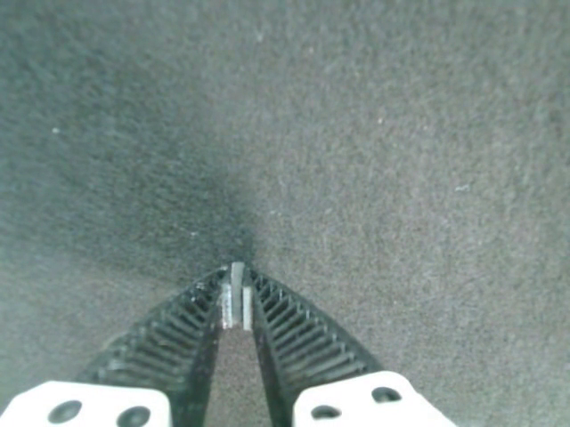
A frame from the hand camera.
Query: How far off is the black table cover at pixel (373, 133) from whoever took this picture? Tell me briefly.
Result: Around 12.5 cm.
Query: Is point (427, 283) nearer to the camera than point (425, 164), or the other way round? Answer in a sentence.
Result: It's point (425, 164).
Query: Between point (238, 344) and point (494, 75), what's closest to the camera? Answer in a sentence.
Result: Point (494, 75) is the nearer one.
Query: Which sits closer to the camera, point (318, 247) or point (309, 103), in this frame? Tell me briefly.
Result: Should be point (309, 103).
Query: Tell me the distance from the viewpoint to point (271, 219). Answer in a sentence.
Result: Its depth is about 13.7 cm.
